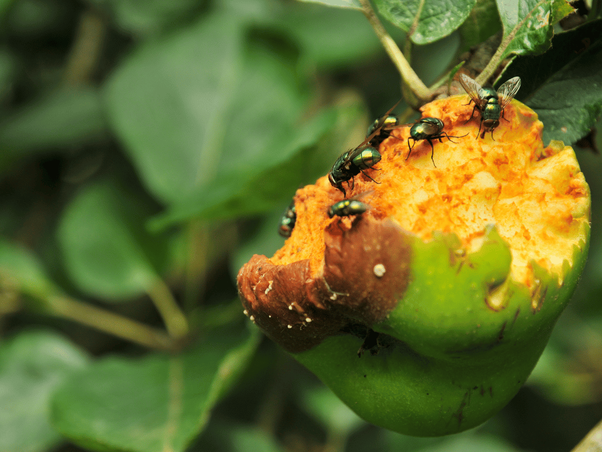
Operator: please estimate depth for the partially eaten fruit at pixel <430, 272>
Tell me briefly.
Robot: Approximately 12.5 cm.
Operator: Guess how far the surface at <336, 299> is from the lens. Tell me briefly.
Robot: Somewhere near 13.1 cm.
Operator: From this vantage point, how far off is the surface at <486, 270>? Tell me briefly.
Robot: About 12.5 cm from the camera.
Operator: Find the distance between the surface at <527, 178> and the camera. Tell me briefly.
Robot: Close to 13.7 cm.
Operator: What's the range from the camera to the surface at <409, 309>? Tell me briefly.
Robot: Close to 12.8 cm.
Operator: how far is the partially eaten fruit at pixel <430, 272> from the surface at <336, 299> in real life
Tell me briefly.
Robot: Roughly 1.6 cm.
